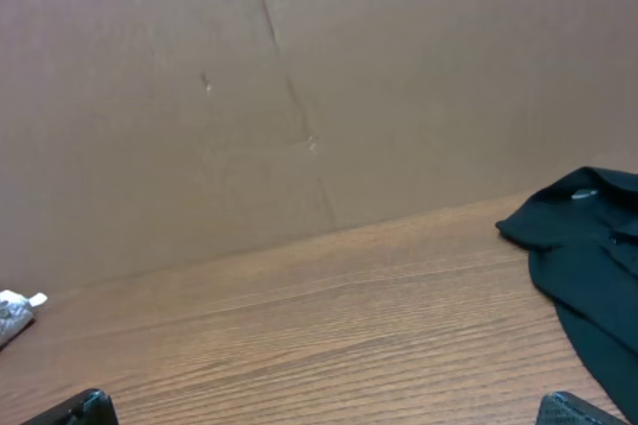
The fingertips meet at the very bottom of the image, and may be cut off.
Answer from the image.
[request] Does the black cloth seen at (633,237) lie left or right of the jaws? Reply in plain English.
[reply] To bring the tool in line with the black cloth seen at (633,237), nudge it right.
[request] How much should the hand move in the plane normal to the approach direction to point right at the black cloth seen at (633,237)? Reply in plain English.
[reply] Aligning the claw with the black cloth seen at (633,237) in the gripper frame takes 26.6 cm right and 8.1 cm down.
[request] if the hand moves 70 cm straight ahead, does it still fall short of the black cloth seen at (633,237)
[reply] no
